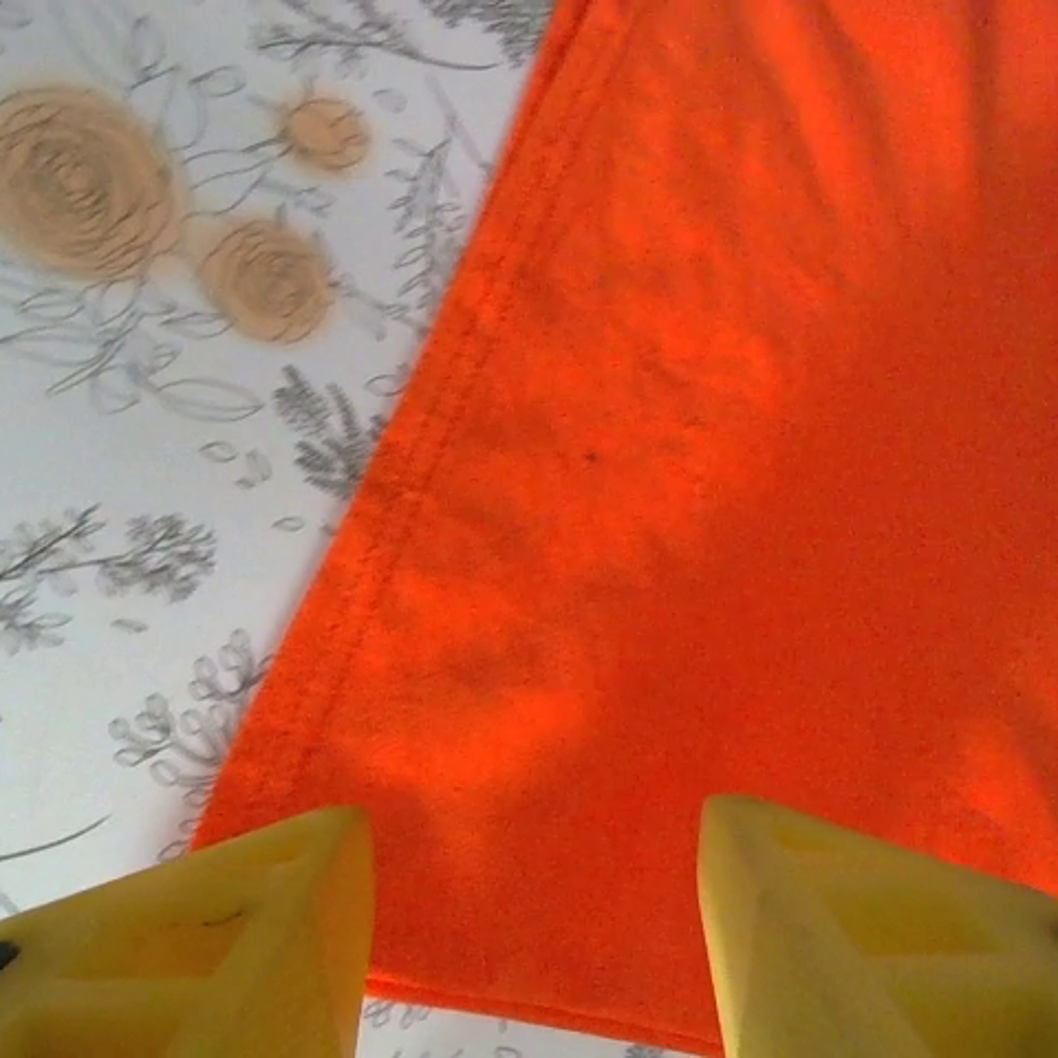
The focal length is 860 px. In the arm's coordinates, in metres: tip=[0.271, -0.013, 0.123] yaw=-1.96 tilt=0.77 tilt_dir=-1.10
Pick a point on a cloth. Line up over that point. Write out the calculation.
Cloth: at (794, 483)
Where the gripper would land: (270, 736)
Gap right in the image ≈ 0.163 m
Gap up in the image ≈ 0.066 m
Image right, in the arm's axes = (cos(yaw), sin(yaw)) = (cos(-1.96), sin(-1.96)) = (-0.379, -0.925)
Image up, in the arm's axes = (-sin(yaw), cos(yaw)) = (0.925, -0.379)
Move = gap right · image right + gap up · image up = 0.163 · (-0.379, -0.925) + 0.066 · (0.925, -0.379) = (-0.001, -0.176) m
New position = tip + move = (0.271, -0.013) + (-0.001, -0.176) = (0.270, -0.189) m
Distance to move = √((-0.001)² + (-0.176)²) = 0.176 m
Lined up to begin with (within 0.02 m)? 0.176 ≥ 0.02, so no
